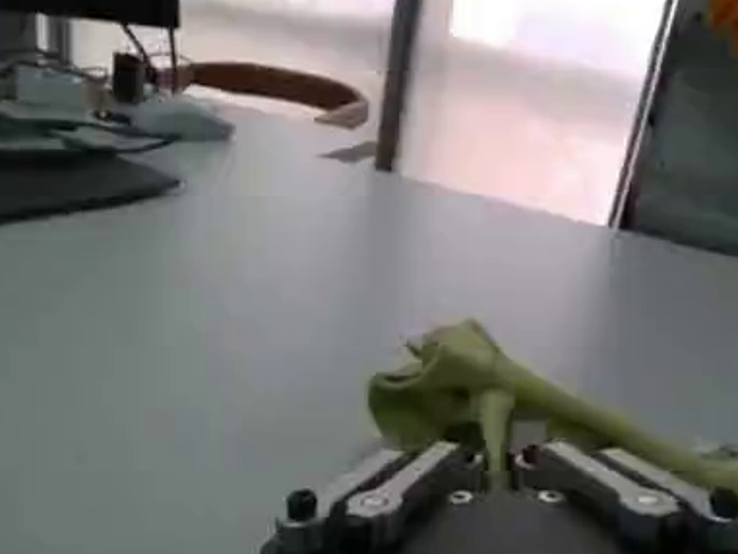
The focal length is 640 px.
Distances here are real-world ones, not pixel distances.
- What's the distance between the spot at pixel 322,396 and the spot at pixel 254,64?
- About 1.76 m.
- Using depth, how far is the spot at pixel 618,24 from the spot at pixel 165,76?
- Looks like 1.17 m.
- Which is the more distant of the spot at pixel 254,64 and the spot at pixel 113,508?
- I'd go with the spot at pixel 254,64.
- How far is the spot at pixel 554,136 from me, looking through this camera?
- The depth is 1.67 m.
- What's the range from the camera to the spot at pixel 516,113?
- The depth is 1.70 m.
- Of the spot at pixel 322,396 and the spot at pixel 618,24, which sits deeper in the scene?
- That's the spot at pixel 618,24.
